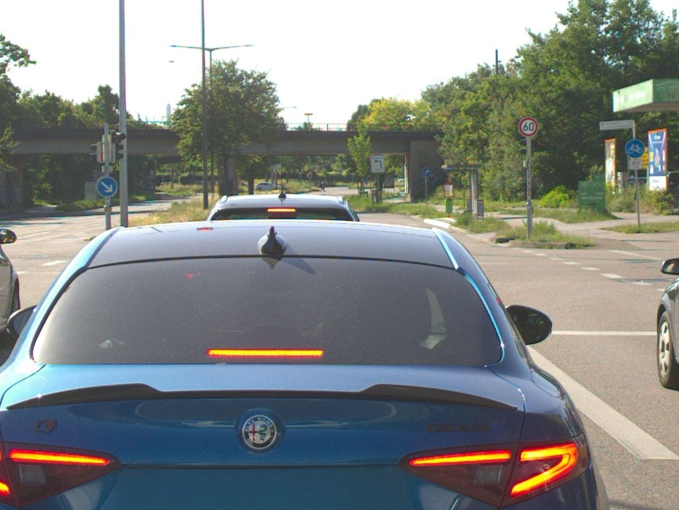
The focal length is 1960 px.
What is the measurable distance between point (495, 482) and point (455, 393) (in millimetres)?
259

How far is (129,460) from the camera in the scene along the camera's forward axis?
15.0 feet

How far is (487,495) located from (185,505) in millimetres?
727

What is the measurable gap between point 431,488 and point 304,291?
69cm

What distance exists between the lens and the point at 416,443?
459 centimetres

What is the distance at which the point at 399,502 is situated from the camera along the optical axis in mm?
4661

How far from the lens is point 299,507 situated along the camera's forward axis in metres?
4.67

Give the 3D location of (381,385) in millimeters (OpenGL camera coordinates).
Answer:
(104, -318, -4824)

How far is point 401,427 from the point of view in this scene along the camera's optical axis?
14.9 ft

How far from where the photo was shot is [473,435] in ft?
15.2

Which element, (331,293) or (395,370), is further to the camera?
(331,293)

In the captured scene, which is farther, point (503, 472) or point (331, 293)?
point (331, 293)

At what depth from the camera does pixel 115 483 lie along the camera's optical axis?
459 centimetres

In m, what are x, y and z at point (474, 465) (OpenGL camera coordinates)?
(0.32, -0.49, -4.62)

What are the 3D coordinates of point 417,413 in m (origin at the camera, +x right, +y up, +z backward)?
(0.18, -0.36, -4.51)

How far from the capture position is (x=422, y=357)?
196 inches

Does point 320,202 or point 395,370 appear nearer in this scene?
point 395,370

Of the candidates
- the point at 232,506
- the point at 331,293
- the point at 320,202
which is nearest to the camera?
the point at 232,506

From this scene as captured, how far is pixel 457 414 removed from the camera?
471 cm

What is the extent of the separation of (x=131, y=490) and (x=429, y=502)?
70 cm

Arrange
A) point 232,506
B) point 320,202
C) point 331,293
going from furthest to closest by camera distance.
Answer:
point 320,202 > point 331,293 > point 232,506

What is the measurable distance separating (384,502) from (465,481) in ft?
0.65

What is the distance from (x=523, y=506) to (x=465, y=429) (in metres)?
0.22
